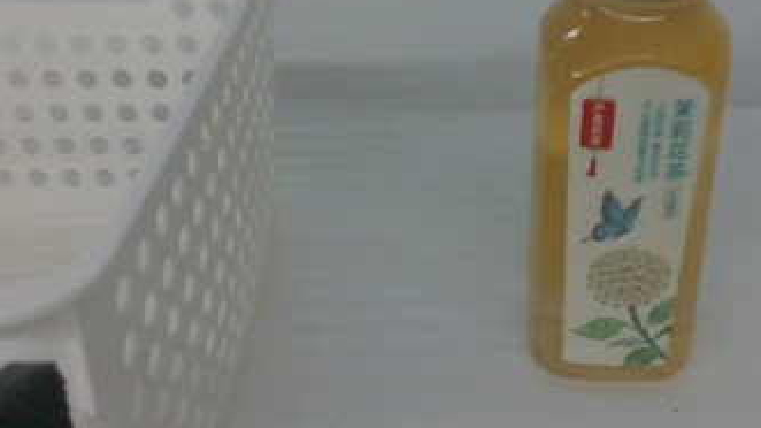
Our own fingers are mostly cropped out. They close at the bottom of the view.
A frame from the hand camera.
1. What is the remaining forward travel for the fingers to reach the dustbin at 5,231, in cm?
33cm forward.
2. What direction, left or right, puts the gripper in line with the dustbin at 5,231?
left
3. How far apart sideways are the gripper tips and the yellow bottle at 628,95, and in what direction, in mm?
Approximately 54mm right.
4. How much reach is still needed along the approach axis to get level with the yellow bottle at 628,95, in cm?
About 20cm.
